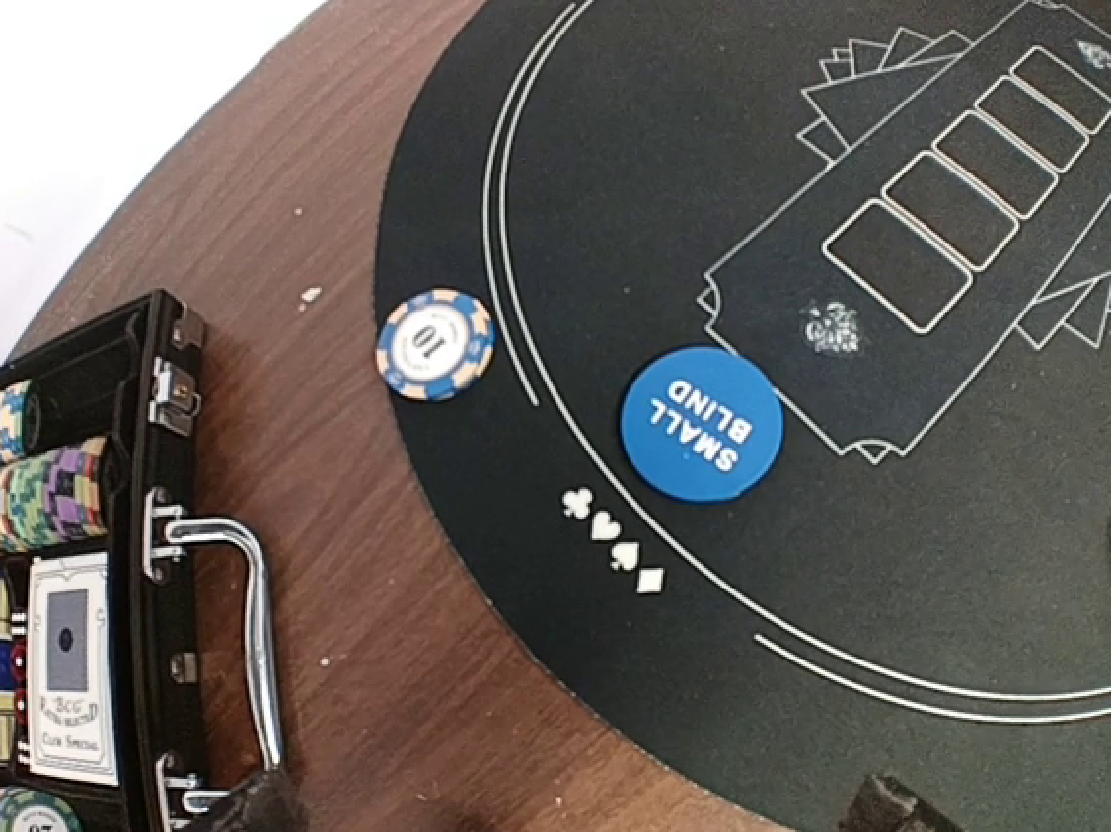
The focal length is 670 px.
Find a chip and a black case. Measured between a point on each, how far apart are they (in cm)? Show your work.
Chip: at (435, 349), depth ≈ 21.5 cm
Black case: at (141, 399), depth ≈ 21.3 cm
Difference across the image ≈ 11.6 cm
Depth difference = 21.5 − 21.3 = 0.2 cm
Distance = √(difference across the image² + depth difference²) = √(11.6² + 0.2²) = 11.6 cm
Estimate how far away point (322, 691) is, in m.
0.208
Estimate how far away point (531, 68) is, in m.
0.250
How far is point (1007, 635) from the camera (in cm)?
16.4
